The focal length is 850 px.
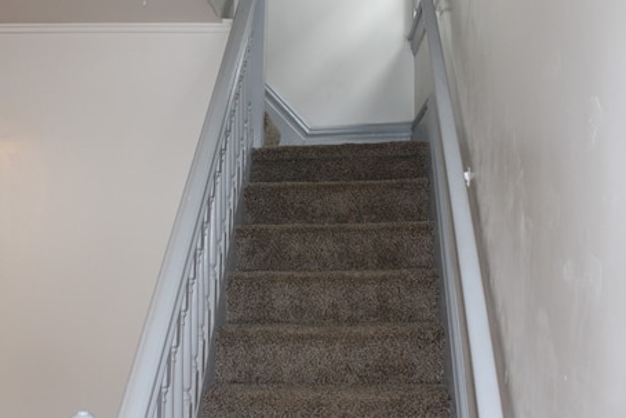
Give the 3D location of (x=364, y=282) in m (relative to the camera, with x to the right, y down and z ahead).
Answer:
(0.18, 0.25, 2.94)

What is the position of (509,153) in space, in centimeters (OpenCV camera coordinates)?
(48, -14, 208)

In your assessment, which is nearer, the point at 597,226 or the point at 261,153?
the point at 597,226

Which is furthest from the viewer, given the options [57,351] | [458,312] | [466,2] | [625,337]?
[57,351]

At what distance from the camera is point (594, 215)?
4.49 feet

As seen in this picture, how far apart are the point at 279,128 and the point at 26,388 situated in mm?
2061

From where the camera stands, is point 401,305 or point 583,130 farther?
point 401,305

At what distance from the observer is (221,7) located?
3489mm

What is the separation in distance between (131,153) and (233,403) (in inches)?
54.1

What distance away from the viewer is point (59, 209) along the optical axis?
3482 mm

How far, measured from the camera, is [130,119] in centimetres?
351

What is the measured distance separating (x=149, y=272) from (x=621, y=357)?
2479 mm

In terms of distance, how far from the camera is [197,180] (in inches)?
92.3

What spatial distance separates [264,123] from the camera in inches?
159

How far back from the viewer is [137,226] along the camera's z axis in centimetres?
348

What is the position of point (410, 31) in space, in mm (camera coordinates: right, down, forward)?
(529, -968, 4592)

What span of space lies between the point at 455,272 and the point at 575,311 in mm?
734

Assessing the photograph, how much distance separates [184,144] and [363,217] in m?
0.80

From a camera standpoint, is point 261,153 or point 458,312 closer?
point 458,312

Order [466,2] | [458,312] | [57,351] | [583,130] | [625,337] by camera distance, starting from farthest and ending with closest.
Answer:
[57,351] > [466,2] > [458,312] > [583,130] > [625,337]

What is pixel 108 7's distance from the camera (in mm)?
3299

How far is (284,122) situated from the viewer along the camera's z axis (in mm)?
4797

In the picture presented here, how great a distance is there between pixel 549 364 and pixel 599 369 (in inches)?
11.9
